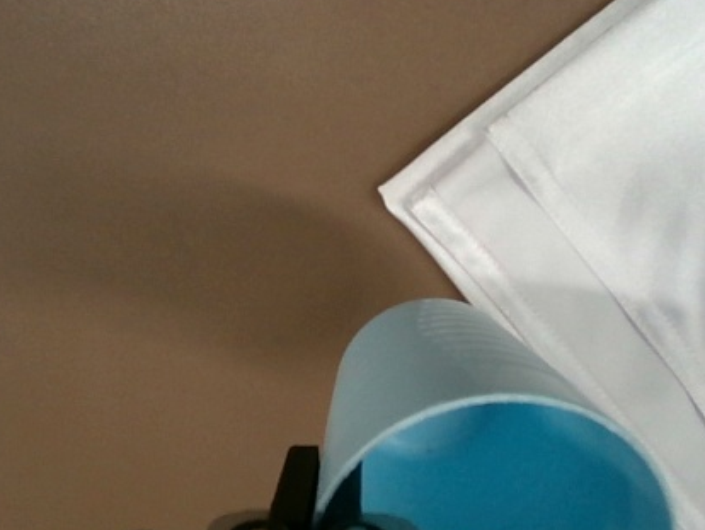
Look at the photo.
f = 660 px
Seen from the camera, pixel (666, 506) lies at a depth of 0.144 m.
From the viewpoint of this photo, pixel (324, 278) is 0.267 m away.
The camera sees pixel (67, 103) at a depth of 0.255 m.
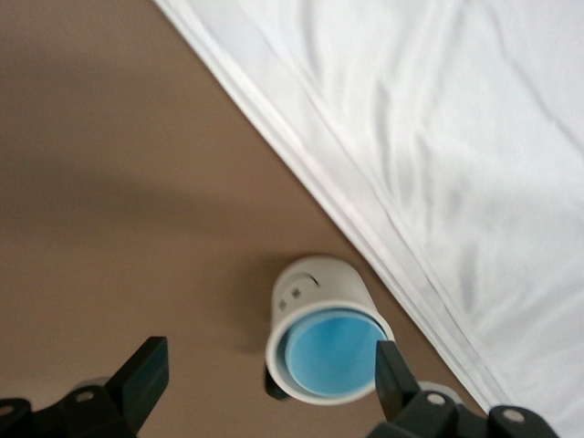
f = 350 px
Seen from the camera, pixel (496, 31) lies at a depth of 0.288 m.
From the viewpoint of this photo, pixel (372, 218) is 0.340 m away.
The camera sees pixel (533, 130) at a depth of 0.324 m.
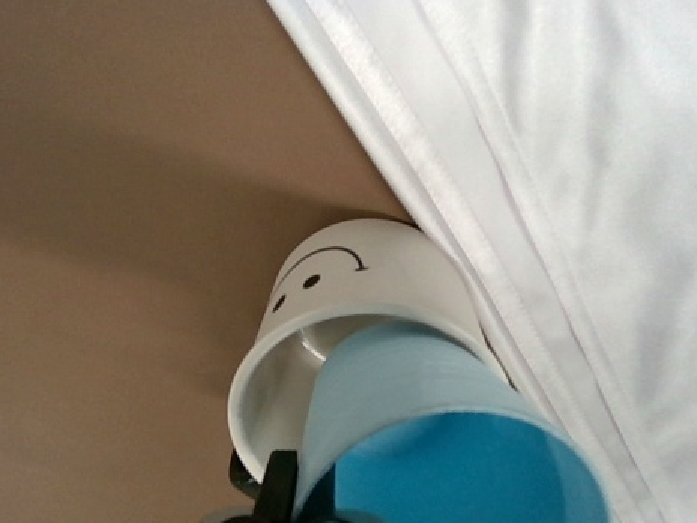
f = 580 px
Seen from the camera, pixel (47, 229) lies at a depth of 0.262 m.
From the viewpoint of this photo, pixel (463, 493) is 0.190 m away.
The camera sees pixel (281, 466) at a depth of 0.148 m.
